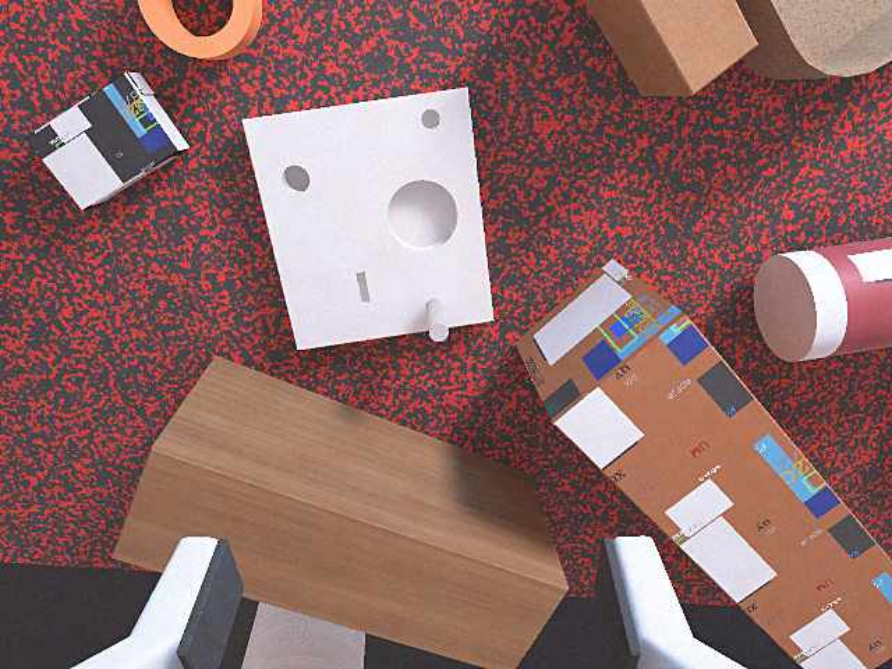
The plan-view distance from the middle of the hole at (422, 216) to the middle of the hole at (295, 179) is 6.4 cm.
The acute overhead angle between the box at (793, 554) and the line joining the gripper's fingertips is 48°.
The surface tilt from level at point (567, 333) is 90°.
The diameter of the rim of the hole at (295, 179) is 1.3 cm.
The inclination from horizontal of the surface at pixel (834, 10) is 0°.
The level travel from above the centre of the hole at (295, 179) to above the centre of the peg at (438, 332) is 9.4 cm.
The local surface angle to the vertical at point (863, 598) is 90°.
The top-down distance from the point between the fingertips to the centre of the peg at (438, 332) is 1.6 cm.
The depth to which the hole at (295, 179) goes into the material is 1.0 cm.
